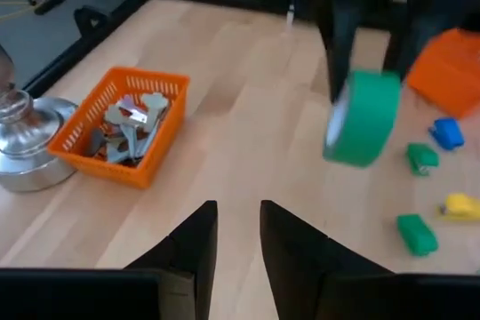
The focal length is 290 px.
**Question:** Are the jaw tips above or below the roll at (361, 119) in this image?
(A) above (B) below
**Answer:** B

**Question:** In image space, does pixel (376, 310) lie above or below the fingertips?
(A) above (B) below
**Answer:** B

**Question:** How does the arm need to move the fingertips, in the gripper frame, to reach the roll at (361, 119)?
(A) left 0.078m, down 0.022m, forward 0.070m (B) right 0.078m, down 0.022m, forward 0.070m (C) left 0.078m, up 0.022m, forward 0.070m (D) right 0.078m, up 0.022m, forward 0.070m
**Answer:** D

